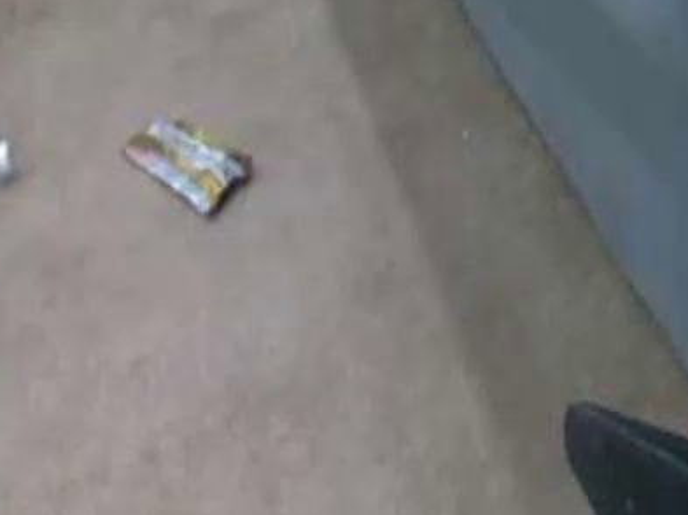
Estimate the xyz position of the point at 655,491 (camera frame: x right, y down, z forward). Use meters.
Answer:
(0.039, 0.023, 0.119)

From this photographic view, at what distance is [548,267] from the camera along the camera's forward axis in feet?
2.32

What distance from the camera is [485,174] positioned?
79.8 cm

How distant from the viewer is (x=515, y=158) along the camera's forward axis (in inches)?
31.52

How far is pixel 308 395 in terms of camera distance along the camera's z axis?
2.233 feet

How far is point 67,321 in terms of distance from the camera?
82.2cm

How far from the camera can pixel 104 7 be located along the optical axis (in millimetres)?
1298

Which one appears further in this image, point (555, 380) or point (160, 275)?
point (160, 275)

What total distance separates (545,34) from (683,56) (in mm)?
224

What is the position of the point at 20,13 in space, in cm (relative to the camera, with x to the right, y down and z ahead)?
(-54.7, -31.3, 140.1)

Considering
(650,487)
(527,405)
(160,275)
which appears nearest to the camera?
(650,487)

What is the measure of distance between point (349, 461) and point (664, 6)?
309 mm

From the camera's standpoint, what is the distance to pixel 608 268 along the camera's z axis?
688 mm

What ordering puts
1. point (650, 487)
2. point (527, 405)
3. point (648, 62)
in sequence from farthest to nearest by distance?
point (527, 405) > point (648, 62) > point (650, 487)

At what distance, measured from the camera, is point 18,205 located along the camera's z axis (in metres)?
1.00

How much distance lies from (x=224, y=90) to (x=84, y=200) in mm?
195

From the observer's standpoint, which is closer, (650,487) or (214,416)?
(650,487)

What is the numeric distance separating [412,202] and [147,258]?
263 mm

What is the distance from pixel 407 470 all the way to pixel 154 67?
653 mm

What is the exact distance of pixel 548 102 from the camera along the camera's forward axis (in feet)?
2.35

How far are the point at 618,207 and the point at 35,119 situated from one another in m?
0.79

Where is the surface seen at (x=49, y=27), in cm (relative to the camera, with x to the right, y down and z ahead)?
(-46.8, -27.7, 132.6)
